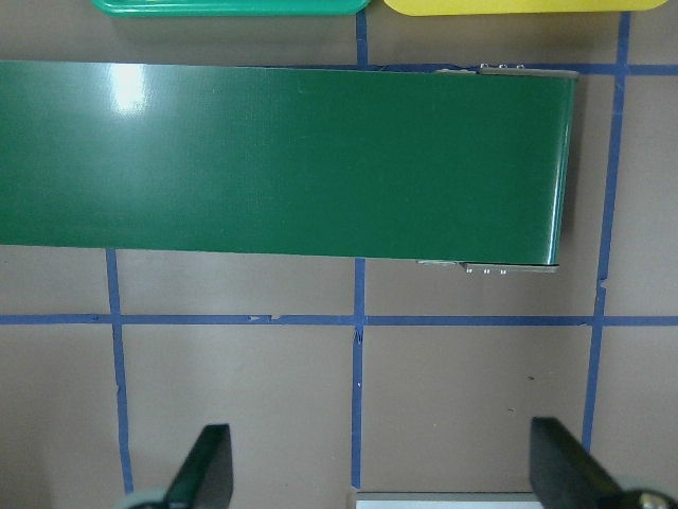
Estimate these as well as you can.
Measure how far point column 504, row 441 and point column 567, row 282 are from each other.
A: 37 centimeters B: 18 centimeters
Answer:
B: 18 centimeters
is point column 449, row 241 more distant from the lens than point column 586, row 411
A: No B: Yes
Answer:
A: No
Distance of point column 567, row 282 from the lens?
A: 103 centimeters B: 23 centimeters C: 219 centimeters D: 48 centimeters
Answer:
D: 48 centimeters
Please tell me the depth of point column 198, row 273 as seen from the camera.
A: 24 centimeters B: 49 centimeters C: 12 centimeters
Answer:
B: 49 centimeters
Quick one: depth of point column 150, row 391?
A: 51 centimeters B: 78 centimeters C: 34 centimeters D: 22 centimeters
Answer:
A: 51 centimeters
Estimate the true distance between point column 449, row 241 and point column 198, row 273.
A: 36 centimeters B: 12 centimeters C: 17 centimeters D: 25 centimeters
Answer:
D: 25 centimeters
